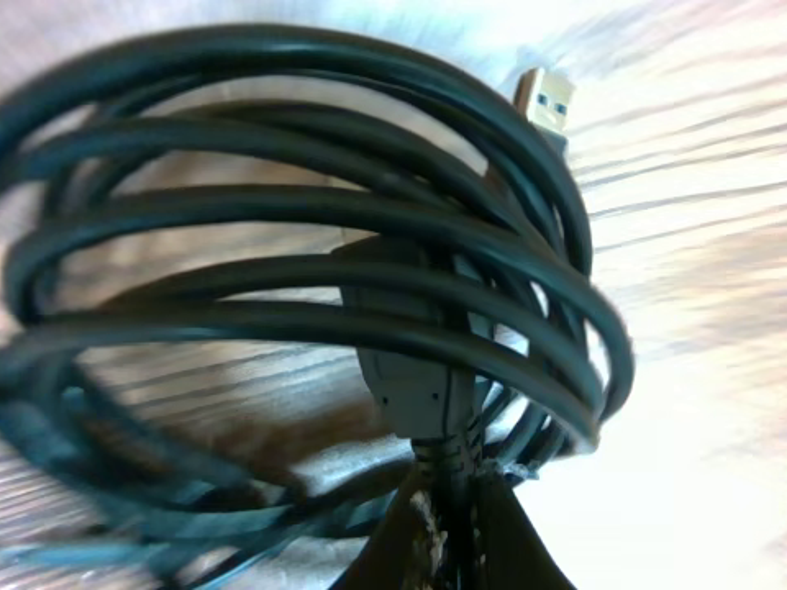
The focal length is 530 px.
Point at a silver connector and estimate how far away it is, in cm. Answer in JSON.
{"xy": [541, 95], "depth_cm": 11.3}
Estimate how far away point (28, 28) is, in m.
0.098
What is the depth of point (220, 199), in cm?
8.6
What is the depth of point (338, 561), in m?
0.150
